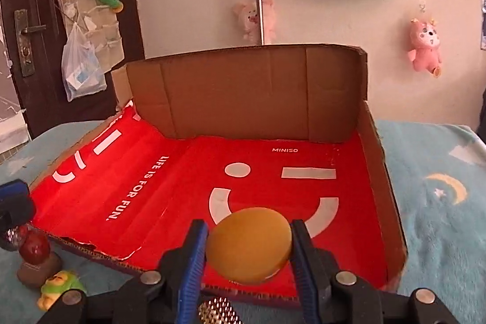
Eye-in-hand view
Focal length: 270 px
Question: For this photo, is the yellow ball at pixel x=249, y=245 or the cardboard box at pixel x=274, y=91 closer to the camera? Answer in a sentence.
Answer: The nearer to the camera, of the yellow ball at pixel x=249, y=245 and the cardboard box at pixel x=274, y=91, is the yellow ball.

Question: Tell me if the yellow ball at pixel x=249, y=245 is wider than 6.9 cm. Reply YES or NO.
Answer: NO

